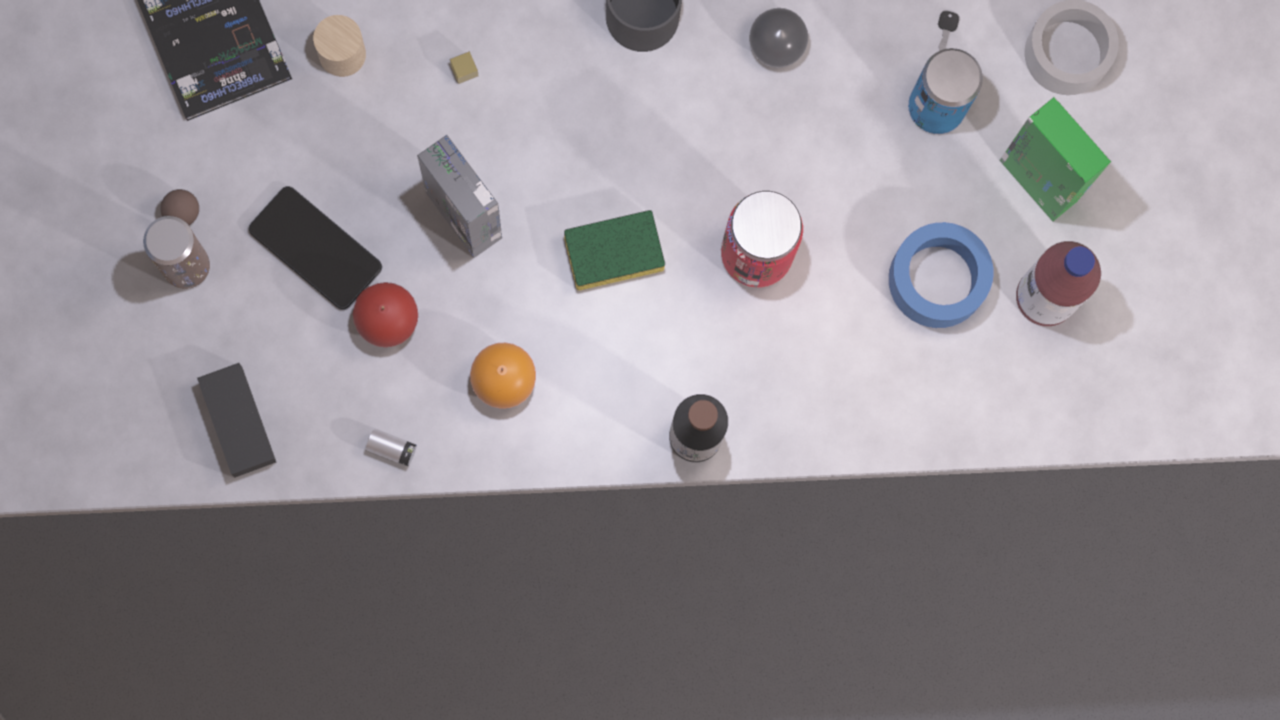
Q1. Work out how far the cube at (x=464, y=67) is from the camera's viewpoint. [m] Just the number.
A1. 2.79

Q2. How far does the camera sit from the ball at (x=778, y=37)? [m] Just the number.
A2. 2.76

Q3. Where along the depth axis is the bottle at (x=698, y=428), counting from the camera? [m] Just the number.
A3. 2.59

